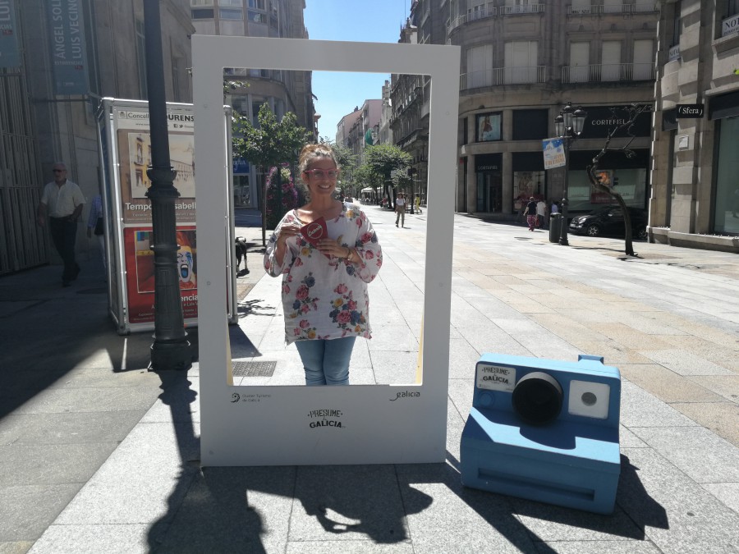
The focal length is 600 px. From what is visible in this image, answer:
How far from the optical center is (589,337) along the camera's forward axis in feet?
21.8

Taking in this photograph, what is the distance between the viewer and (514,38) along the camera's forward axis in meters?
36.9

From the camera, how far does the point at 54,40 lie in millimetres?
12383

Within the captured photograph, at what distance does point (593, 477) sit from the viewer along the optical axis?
2906 mm

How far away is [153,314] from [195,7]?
42.3 m

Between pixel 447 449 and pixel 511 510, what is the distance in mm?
765

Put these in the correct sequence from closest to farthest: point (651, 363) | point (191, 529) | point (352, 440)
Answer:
point (191, 529)
point (352, 440)
point (651, 363)

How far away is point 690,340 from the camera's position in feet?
21.6

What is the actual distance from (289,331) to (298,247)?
472 millimetres

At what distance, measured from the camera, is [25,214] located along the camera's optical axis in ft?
39.1

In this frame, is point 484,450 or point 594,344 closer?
point 484,450

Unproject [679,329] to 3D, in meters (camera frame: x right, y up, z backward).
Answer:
(3.69, -0.63, -7.10)

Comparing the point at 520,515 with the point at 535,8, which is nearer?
the point at 520,515

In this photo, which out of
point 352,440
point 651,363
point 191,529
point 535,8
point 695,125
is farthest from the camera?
point 535,8

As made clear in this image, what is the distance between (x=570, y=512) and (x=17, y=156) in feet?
40.5

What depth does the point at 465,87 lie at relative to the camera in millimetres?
38750

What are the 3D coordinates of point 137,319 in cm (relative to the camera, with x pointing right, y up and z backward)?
(-261, -48, -671)

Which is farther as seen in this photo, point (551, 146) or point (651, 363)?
point (551, 146)

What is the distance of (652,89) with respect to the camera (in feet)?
119

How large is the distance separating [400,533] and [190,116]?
5.18m

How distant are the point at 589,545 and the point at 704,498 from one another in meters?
0.86

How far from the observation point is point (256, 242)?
18.3 m

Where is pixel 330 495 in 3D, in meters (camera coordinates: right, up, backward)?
(-0.20, -1.14, -3.12)
